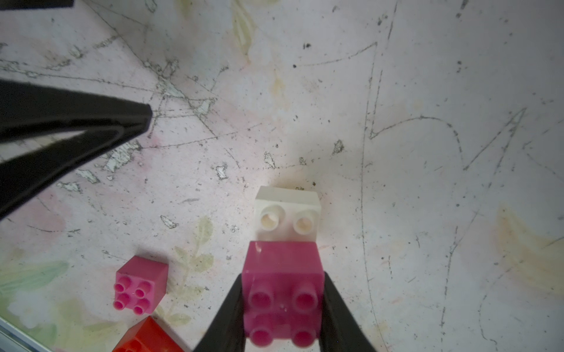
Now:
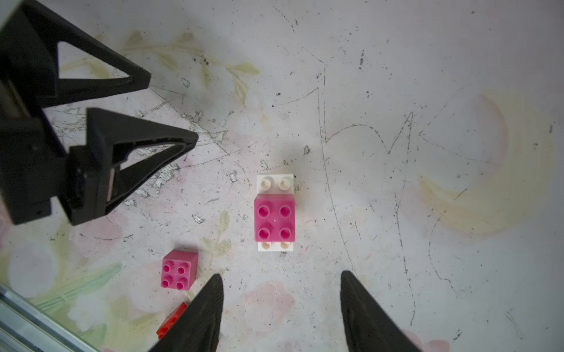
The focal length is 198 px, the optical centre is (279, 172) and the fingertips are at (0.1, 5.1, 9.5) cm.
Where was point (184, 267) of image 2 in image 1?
[144, 289]
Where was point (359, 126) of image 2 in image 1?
[431, 121]
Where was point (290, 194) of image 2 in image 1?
[313, 243]
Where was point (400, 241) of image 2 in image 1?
[445, 288]
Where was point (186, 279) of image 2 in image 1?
[148, 301]
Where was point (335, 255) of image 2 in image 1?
[353, 292]
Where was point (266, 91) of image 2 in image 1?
[286, 38]
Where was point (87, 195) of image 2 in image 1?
out of view
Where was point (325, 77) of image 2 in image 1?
[392, 24]
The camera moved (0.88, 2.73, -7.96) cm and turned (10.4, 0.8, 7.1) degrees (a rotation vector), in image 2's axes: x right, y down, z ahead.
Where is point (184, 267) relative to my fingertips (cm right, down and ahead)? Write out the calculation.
Match in image 1: (144, 289)
Lens distortion: small
Corrected for the turn = (144, 289) rotated by (-10.4, -0.8, -7.1) degrees = (140, 365)
Parallax in y = 365 - 267 = 98 px
Pixels from centre = 365 - 172 = 193 px
Depth = (focal length × move down - pixels from centre × move ahead) / parallax = (198 × 2.73 - 193 × (-7.96)) / 98 = (540.54 - (-1536.28)) / 98 = 2076.82 / 98 = 21.2 cm
Right of the camera ≈ -10.2 cm
Down from the camera ≈ 9.5 cm
Offset = (right, down, depth) - fingertips = (-10.2, 9.5, 21.2) - (0.1, 5.1, 9.5) = (-10.3, 4.4, 11.7) cm
Would the fingertips close on that exact spot? no
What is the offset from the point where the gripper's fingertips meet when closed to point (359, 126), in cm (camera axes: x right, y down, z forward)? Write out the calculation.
Match in image 1: (431, 121)
Lens distortion: small
Corrected for the turn = (431, 121) rotated by (-10.4, -0.8, -7.1) degrees = (416, 141)
Parallax in x = 416 - 359 = 57 px
Pixels from centre = 416 - 279 = 137 px
Depth = (focal length × move right - pixels from centre × move ahead) / parallax = (198 × 0.88 - 137 × (-7.96)) / 57 = (174.24 - (-1090.52)) / 57 = 1264.76 / 57 = 22.2 cm
Right of the camera ≈ 9.0 cm
Down from the camera ≈ -4.8 cm
Offset = (right, down, depth) - fingertips = (9.0, -4.8, 22.2) - (0.1, 5.1, 9.5) = (8.9, -9.9, 12.7) cm
Would the fingertips close on that exact spot? no
